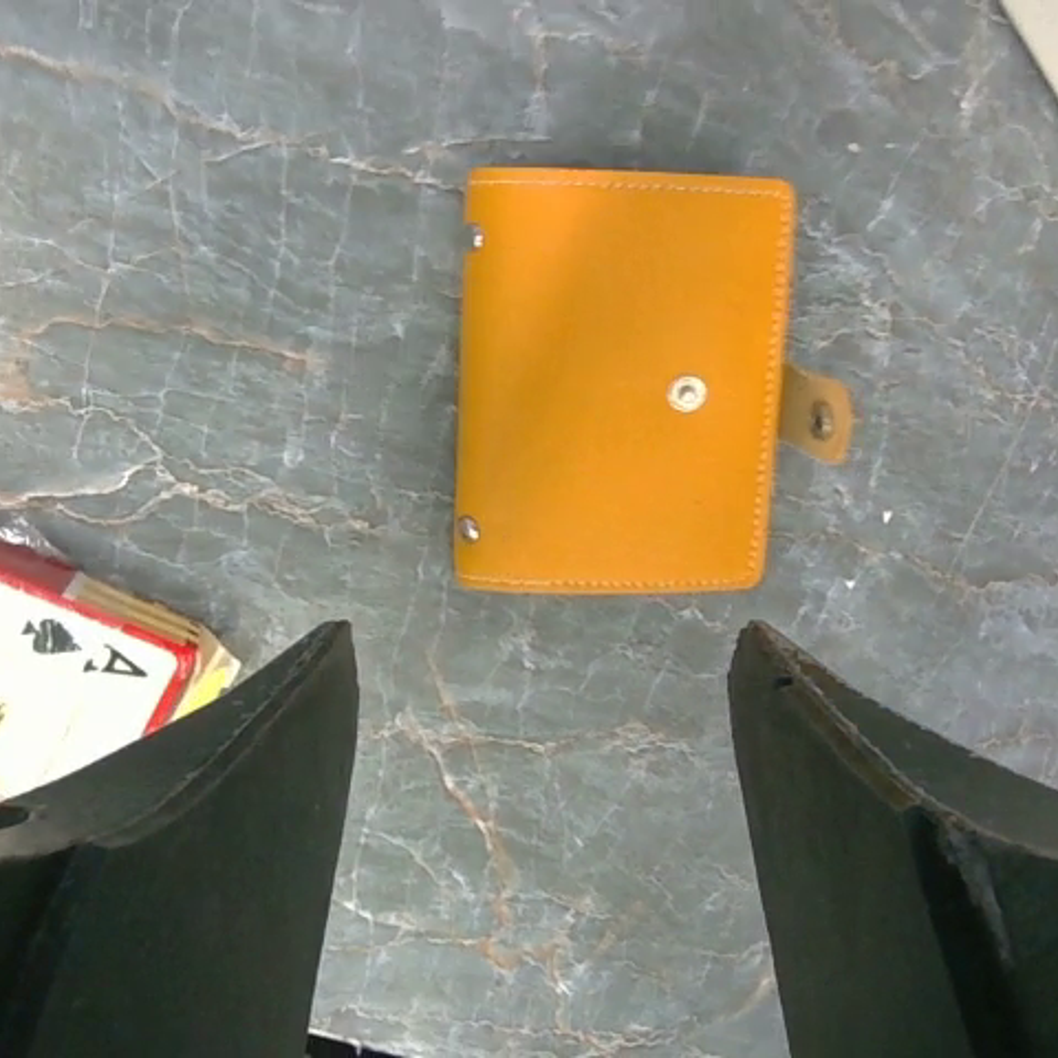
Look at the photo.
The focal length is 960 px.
Question: What's the minimum gripper opening that fits around the card holder? Roughly is fine.
Answer: approx. 4 inches

Question: How far away does the card holder sit from the point where this was shot? Roughly is fine.
Answer: approx. 9 inches

